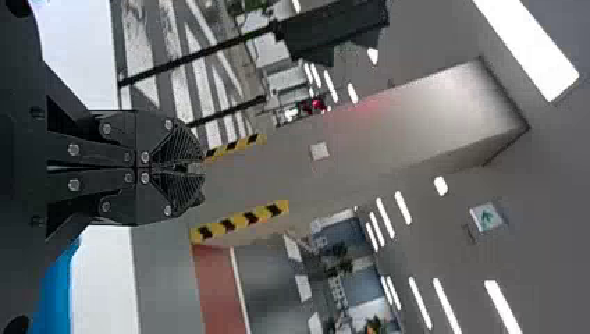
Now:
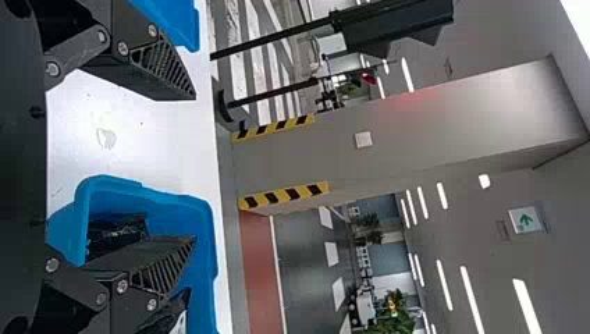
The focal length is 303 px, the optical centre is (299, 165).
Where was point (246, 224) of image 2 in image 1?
[203, 261]
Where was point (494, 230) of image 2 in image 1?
[458, 235]
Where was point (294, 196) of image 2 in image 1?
[252, 220]
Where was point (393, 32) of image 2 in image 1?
[335, 39]
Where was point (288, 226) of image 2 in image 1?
[253, 261]
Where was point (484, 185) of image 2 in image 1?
[442, 192]
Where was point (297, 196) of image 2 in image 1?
[255, 220]
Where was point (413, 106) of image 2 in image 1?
[363, 113]
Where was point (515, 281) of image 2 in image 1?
[487, 283]
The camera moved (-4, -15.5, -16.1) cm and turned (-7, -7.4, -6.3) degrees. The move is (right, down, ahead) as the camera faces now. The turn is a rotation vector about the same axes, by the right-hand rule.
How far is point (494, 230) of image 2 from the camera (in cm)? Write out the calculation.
Match in image 1: (458, 235)
Lens distortion: small
Without the rotation = (458, 235) rotated by (7, 7.4, 6.3) degrees = (500, 221)
Disparity in y = 221 − 230 = -9 px, too small to triangulate
Depth by eye ≈ 407.0 cm
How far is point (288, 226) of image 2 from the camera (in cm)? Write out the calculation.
Match in image 1: (253, 261)
Lens distortion: small
Without the rotation = (253, 261) rotated by (7, 7.4, 6.3) degrees = (285, 217)
Disparity in y = 217 − 226 = -9 px, too small to triangulate
Depth by eye ≈ 421.0 cm
